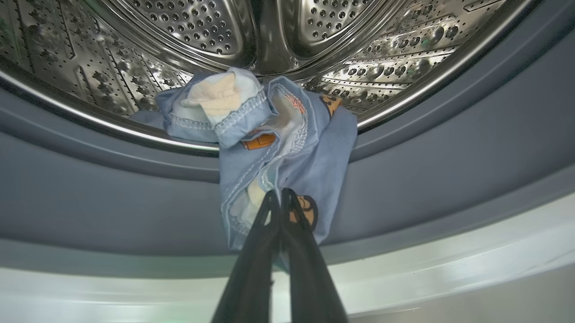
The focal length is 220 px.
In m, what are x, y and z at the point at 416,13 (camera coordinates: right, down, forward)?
(0.170, -0.189, 0.281)

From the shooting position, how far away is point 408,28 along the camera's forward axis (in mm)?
286

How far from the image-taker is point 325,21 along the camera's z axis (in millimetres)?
333

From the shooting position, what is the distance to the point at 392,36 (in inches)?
11.83

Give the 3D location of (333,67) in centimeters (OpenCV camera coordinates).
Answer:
(7.7, -14.7, 36.2)

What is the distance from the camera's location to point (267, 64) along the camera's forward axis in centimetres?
38.3

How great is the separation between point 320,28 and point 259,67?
0.12 m

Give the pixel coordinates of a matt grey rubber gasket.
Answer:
(449, 148)

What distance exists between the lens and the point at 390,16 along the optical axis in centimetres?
31.0

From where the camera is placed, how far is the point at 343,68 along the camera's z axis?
347mm

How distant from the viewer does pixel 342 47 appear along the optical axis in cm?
35.8

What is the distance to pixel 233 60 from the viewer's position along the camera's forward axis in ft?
1.22

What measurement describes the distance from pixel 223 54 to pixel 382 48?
24.5cm

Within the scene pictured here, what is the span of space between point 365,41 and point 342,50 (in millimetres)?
37

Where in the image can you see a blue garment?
[287,152]

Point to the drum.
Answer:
(202, 27)
